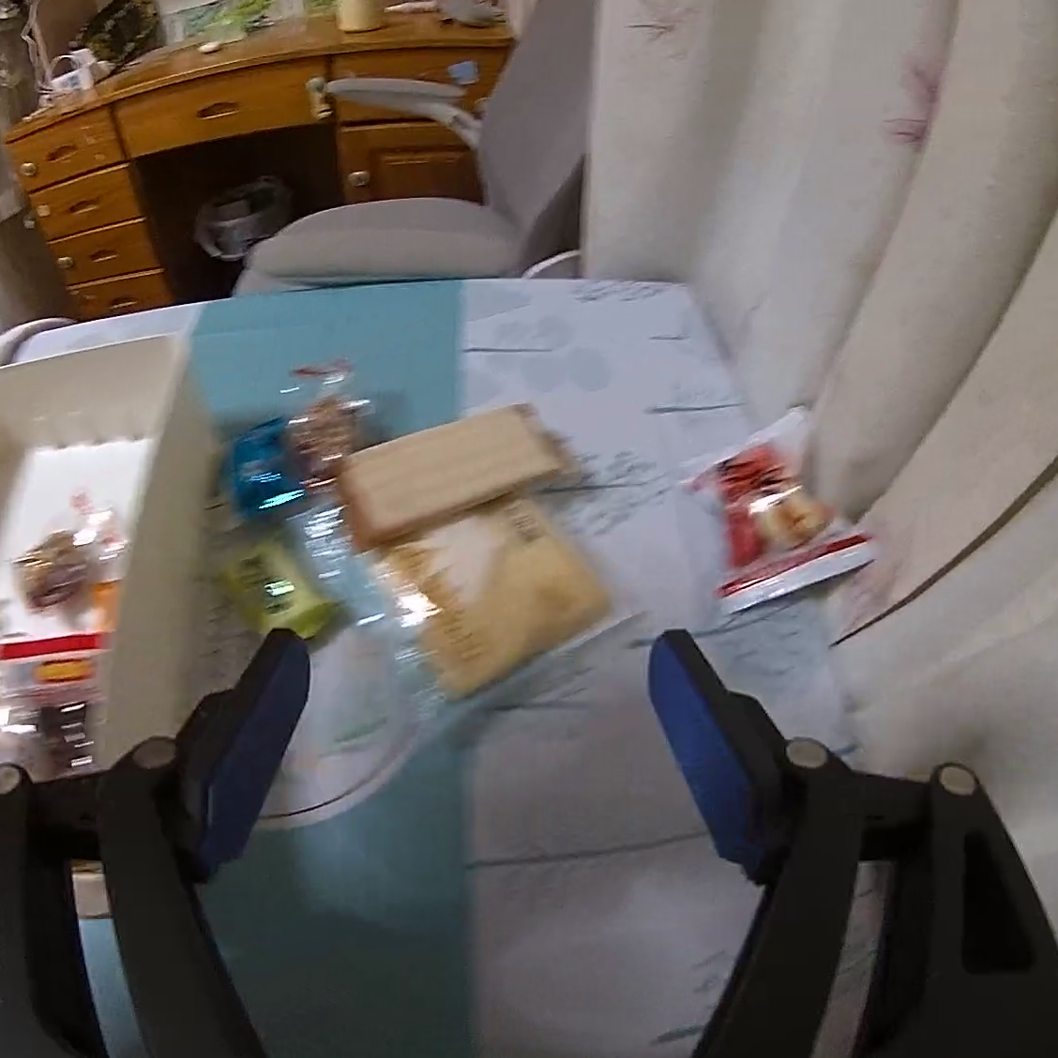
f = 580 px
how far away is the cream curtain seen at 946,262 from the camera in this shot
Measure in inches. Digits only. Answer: 6.6
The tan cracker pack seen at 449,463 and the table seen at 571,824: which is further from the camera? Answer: tan cracker pack
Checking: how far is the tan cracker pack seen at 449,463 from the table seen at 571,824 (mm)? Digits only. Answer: 199
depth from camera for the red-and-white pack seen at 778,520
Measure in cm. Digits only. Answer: 28.1
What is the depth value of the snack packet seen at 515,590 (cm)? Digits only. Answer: 28.4
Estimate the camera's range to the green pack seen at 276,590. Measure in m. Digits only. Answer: 0.292
